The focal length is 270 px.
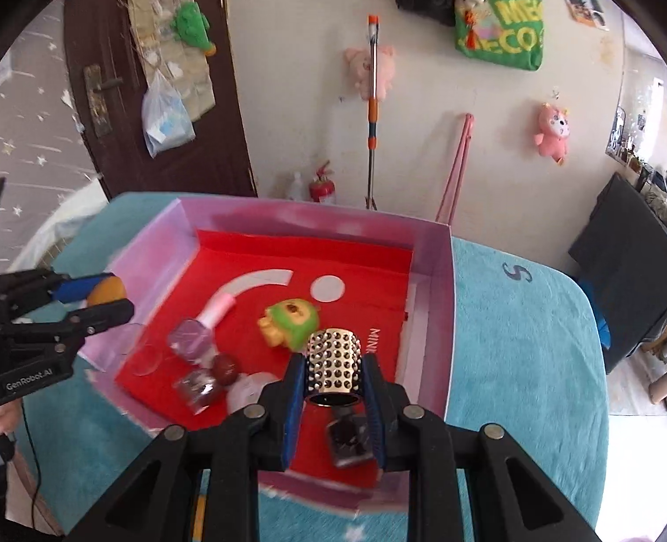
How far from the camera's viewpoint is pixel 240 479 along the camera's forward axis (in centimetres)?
4.4

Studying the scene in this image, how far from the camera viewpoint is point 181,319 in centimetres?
24.3

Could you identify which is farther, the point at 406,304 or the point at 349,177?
the point at 349,177

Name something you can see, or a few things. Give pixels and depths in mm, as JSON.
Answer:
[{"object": "teal cloth", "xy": [521, 362], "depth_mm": 193}, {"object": "studded metal cylinder", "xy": [334, 366], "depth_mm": 110}]

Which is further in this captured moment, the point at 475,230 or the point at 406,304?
the point at 475,230

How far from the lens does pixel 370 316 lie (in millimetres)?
235

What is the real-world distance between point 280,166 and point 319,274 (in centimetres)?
122.1

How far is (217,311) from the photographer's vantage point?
0.760 ft

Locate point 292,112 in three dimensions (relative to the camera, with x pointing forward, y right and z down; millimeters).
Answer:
(1088, -187, -737)

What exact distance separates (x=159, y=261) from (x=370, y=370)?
288mm

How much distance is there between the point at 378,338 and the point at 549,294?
225 mm

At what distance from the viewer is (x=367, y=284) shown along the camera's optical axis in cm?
25.8

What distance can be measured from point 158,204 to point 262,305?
0.36 meters

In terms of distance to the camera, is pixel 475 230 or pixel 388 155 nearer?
pixel 388 155

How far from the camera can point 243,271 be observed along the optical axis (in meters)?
0.28

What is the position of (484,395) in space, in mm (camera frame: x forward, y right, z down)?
(178, 124, 99)

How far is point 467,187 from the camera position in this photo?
1.06 meters

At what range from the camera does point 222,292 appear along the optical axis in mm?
245
